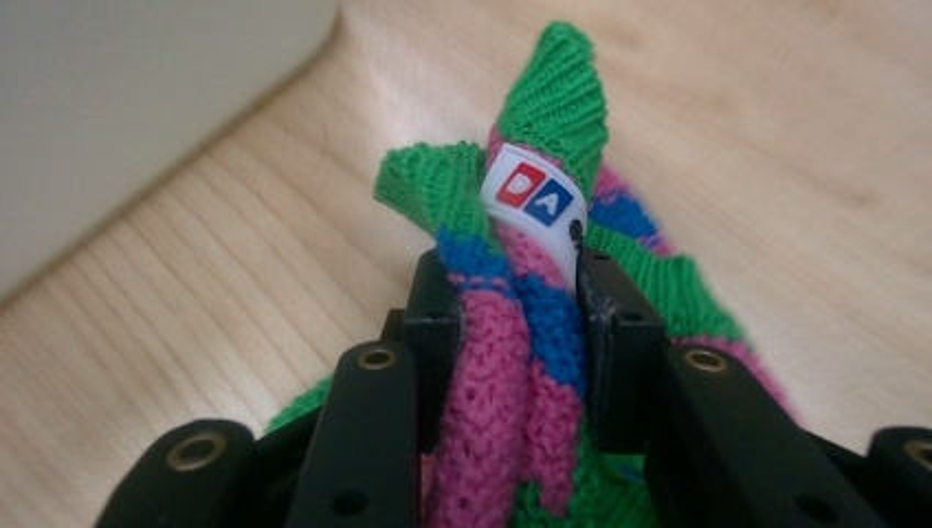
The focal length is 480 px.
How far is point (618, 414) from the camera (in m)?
0.076
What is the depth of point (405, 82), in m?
0.146
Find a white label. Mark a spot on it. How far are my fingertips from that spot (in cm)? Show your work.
Where the fingertips would meet: pixel (503, 291), depth ≈ 11.2 cm
White label: pixel (533, 199), depth ≈ 9.0 cm
Forward = object depth - fingertip depth = 9.0 - 11.2 = -2.2 cm
Right of the fingertips ≈ 0.4 cm
Down from the fingertips ≈ -1.9 cm
Total distance = √(forward² + right² + down²) = √((-2.2)² + 0.4² + (-1.9)²) = 2.9 cm
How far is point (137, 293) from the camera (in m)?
0.121
